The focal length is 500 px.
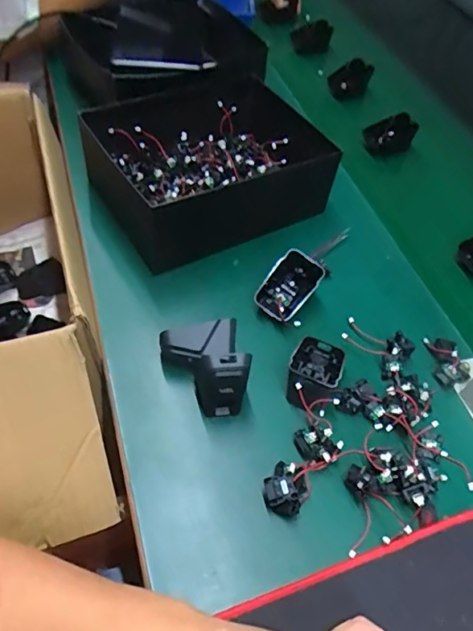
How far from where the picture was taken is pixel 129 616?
0.304 meters

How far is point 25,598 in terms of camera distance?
308 millimetres

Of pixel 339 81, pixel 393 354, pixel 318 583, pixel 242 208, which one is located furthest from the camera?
pixel 339 81

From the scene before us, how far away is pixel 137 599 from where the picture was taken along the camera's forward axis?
32.0 cm

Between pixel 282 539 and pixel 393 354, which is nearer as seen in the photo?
pixel 282 539

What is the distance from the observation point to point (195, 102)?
59.9 centimetres

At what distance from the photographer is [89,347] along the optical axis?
44.4cm

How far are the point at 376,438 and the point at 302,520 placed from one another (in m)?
0.098

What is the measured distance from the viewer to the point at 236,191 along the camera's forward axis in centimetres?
49.3

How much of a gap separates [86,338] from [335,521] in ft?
0.841

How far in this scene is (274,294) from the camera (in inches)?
19.80

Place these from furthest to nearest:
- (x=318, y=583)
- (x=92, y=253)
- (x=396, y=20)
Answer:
(x=396, y=20) > (x=92, y=253) > (x=318, y=583)

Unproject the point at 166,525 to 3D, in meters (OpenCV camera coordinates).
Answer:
(-0.053, 0.160, 0.378)

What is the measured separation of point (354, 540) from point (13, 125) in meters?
0.546

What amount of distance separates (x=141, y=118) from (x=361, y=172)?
424 millimetres

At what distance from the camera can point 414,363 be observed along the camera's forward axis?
474mm

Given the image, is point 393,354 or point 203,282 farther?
point 203,282

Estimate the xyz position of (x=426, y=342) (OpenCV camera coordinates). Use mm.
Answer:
(187, 26, 489)

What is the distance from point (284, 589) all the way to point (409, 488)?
12.3cm

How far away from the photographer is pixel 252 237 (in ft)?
1.844

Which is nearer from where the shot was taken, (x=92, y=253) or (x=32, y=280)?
(x=92, y=253)

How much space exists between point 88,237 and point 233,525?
1.171ft

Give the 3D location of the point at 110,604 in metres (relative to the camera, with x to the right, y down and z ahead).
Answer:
(-0.078, 0.180, 0.310)
